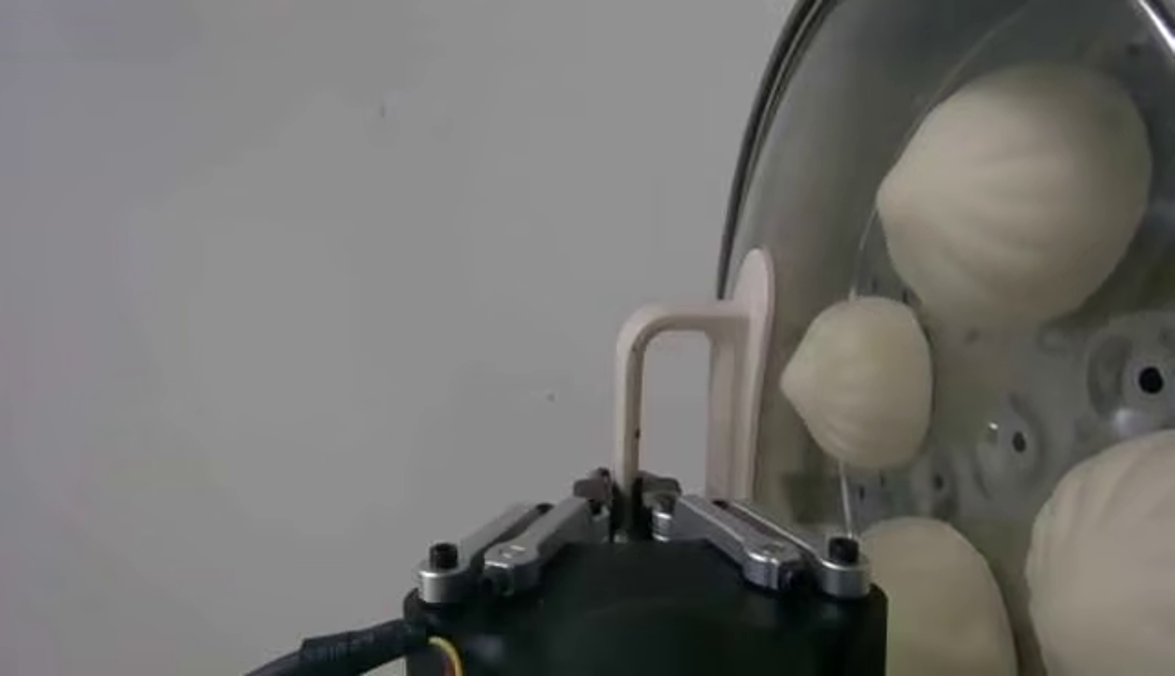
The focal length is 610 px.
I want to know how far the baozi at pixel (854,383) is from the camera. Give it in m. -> 0.249 m.
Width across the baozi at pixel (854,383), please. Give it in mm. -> 60 mm.
